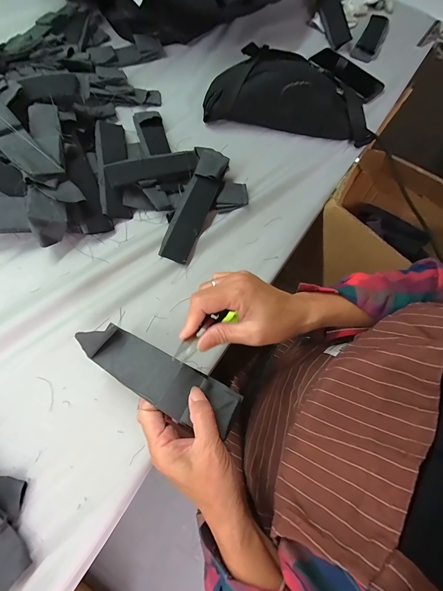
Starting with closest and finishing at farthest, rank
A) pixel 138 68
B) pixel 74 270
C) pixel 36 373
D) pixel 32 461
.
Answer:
1. pixel 32 461
2. pixel 36 373
3. pixel 74 270
4. pixel 138 68

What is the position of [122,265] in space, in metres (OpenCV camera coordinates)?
(-0.145, -0.044, 0.400)

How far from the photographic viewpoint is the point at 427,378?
0.587 ft

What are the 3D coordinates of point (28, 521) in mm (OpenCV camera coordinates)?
(-204, 238, 287)

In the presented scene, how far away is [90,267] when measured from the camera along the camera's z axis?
39.6 centimetres

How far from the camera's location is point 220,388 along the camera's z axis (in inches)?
10.64

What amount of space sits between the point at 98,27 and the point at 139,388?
766 millimetres

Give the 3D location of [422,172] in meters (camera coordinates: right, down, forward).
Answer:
(0.481, -0.294, 0.653)

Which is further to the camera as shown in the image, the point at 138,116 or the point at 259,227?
the point at 138,116

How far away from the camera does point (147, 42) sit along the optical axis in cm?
54.3

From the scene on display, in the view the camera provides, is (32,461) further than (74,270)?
No

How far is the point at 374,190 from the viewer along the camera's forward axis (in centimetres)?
89.6

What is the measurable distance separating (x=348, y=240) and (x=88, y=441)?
0.465 meters

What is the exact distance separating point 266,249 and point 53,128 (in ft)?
1.221

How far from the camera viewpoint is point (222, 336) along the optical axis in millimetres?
257

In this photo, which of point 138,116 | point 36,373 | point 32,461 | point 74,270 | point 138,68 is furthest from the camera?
point 138,68

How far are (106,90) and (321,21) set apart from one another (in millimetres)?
514

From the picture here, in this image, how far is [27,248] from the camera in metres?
0.402

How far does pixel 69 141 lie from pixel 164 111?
0.195 metres

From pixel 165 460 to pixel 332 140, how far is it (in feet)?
1.904

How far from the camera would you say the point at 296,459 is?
0.224m

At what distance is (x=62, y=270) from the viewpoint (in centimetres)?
39.5

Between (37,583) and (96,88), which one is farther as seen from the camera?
(96,88)
